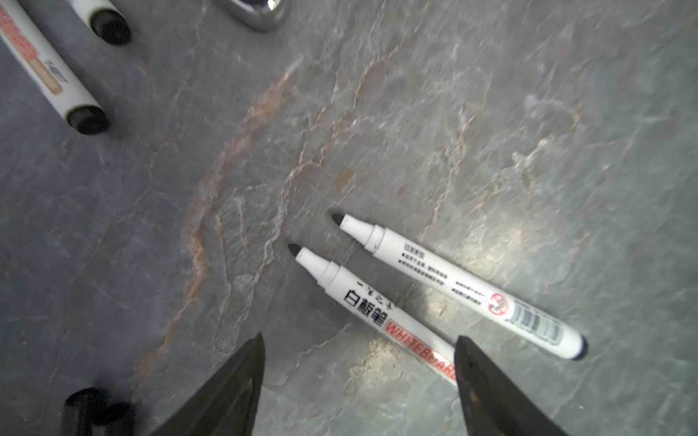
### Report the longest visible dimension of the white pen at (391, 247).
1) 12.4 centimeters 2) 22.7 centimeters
1)

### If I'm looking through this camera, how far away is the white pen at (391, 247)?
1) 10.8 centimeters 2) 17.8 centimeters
1)

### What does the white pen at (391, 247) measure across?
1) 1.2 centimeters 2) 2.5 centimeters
1)

